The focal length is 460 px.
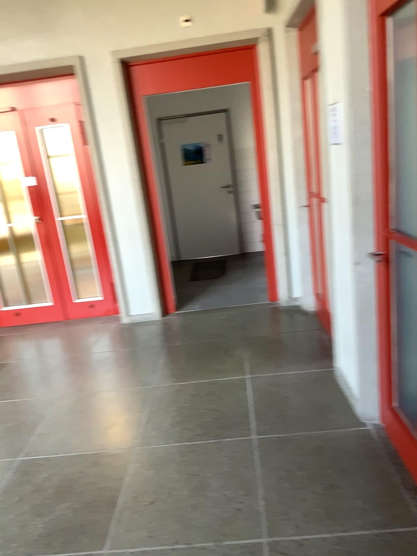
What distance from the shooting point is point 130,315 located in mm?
4582

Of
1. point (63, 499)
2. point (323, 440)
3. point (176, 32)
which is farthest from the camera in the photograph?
point (176, 32)

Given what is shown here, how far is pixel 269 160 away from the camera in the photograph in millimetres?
4168

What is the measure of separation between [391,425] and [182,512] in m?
1.14

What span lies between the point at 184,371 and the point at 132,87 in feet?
8.32

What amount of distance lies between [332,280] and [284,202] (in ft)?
4.56

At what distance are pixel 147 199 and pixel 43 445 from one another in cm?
243

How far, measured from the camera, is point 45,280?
4.80 m

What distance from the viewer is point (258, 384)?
10.1 ft

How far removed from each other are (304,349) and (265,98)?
7.20 ft

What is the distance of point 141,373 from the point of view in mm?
3453

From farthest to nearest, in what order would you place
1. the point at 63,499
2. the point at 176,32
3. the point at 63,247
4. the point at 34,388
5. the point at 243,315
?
1. the point at 63,247
2. the point at 243,315
3. the point at 176,32
4. the point at 34,388
5. the point at 63,499

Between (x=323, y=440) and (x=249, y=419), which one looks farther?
(x=249, y=419)

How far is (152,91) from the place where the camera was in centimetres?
411

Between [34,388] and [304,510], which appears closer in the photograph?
[304,510]

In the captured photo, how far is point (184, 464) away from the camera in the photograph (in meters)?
2.38

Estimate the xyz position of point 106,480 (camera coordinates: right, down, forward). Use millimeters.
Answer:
(-516, 1062, 2348)

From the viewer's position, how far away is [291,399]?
2.86 m

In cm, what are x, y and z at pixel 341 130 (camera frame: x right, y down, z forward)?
(68, -73, 236)

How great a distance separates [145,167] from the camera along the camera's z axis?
432cm

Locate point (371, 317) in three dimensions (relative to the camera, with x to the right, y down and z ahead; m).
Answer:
(0.88, 0.24, 2.47)

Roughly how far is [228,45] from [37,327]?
10.7 ft

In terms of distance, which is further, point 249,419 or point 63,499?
point 249,419
